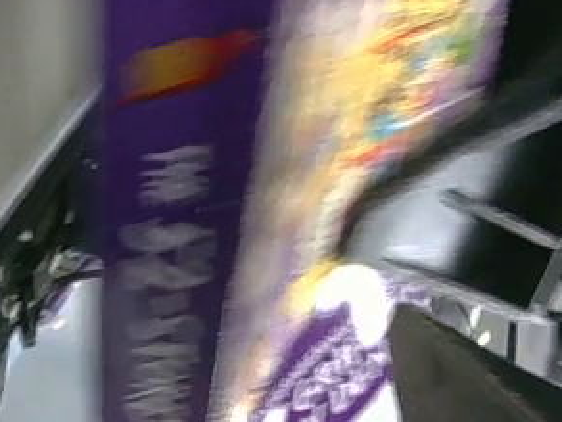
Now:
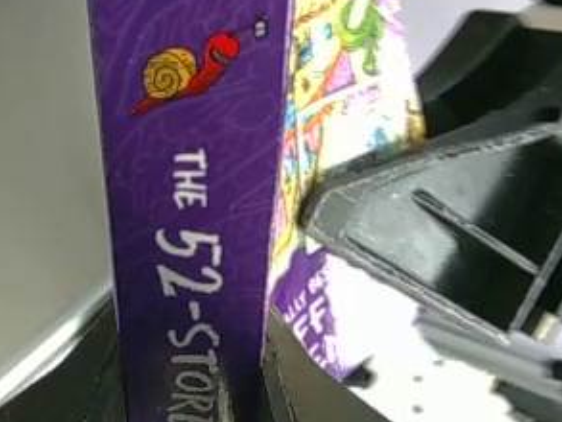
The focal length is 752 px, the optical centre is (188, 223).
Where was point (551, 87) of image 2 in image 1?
moved
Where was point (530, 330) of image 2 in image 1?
moved
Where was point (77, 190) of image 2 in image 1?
out of view
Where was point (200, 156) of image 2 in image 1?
moved
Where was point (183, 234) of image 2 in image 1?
moved
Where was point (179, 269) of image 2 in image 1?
moved
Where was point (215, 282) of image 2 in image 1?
moved
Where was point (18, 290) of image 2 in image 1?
out of view
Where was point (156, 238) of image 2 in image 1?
moved
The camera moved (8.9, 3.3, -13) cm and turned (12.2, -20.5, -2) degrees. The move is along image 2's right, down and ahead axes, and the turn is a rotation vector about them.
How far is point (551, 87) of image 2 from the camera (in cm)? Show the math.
Same point in image 1: it moved, so can't triangulate
Depth ≈ 21.2 cm
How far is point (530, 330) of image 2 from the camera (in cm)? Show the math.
Same point in image 1: it moved, so can't triangulate
Depth ≈ 21.8 cm
